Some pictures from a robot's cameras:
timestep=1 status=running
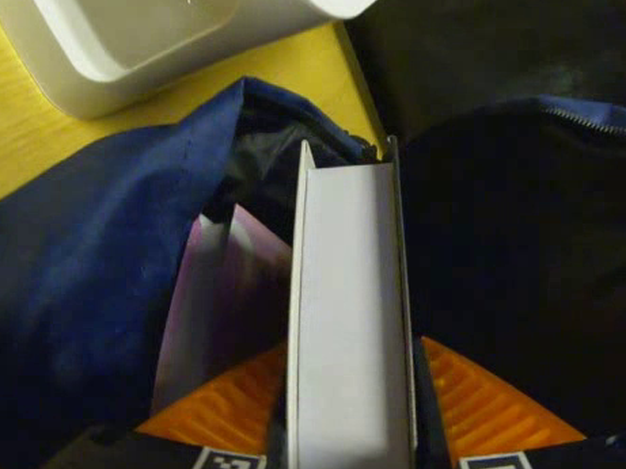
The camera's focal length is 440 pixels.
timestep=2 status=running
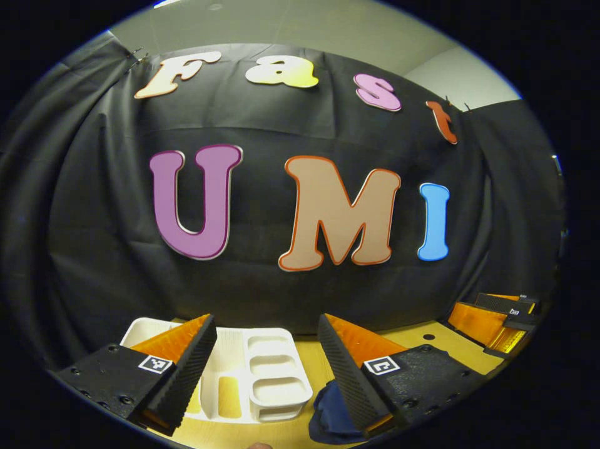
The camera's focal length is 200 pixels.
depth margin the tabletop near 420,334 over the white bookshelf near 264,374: 324 millimeters.
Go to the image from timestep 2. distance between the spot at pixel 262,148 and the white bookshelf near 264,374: 541 millimeters.
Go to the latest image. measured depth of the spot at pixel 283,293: 487 millimeters.
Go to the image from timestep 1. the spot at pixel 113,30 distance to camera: 135 millimeters.
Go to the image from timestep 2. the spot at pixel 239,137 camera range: 437 millimeters.
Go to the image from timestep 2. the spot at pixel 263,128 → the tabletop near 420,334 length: 967 millimeters.
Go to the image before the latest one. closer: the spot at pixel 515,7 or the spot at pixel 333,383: The spot at pixel 333,383.
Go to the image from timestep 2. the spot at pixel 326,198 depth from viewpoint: 458 millimeters.
